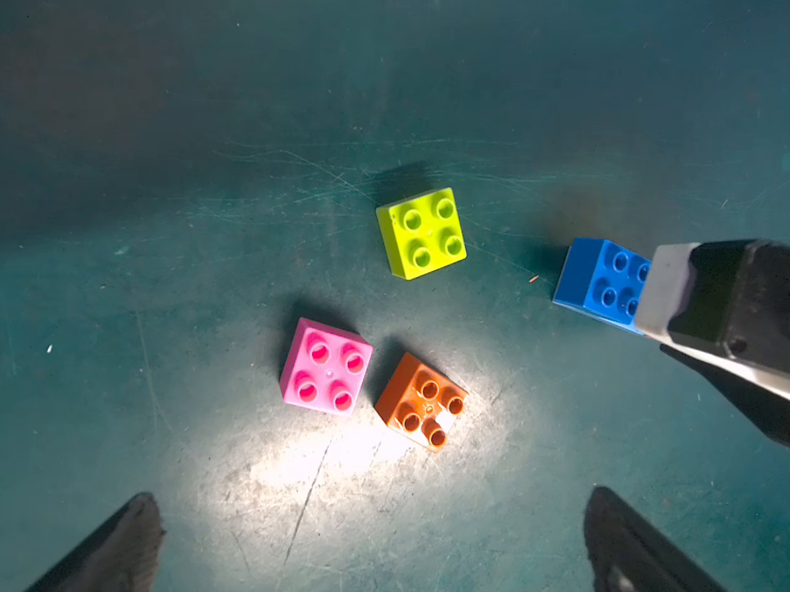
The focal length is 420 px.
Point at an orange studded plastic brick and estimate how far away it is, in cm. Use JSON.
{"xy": [422, 400], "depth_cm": 19.6}
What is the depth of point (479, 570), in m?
0.237
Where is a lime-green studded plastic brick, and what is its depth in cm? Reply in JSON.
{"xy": [422, 233], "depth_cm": 18.6}
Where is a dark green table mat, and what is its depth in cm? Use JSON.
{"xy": [38, 75], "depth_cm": 15.5}
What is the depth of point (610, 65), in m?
0.226
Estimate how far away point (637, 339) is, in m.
0.253
